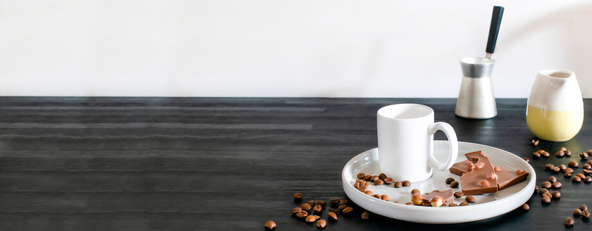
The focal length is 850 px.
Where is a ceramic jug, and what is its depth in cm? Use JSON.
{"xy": [555, 106], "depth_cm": 109.0}
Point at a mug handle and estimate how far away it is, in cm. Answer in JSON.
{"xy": [450, 143], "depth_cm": 92.3}
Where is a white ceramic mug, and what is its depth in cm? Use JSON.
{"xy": [411, 142], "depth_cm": 93.1}
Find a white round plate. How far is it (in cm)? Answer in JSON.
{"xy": [438, 183], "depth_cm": 95.3}
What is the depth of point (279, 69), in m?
1.404
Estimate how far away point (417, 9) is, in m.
1.344
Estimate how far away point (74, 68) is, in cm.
143.5
